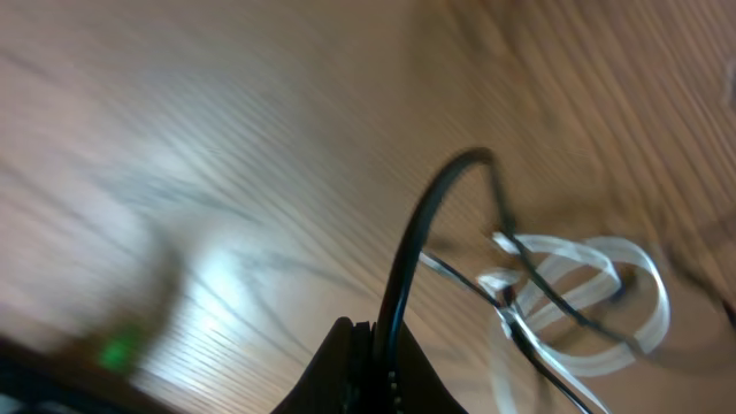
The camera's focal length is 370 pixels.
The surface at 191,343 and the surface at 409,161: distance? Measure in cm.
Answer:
22.0 cm.
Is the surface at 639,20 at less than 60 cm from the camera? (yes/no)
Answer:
Yes.
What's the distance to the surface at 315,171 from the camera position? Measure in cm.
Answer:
25.4 cm.
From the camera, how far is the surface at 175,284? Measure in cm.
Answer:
27.1 cm.
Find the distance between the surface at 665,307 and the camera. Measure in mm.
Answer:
345 mm.
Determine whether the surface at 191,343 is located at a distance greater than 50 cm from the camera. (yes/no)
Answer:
No.
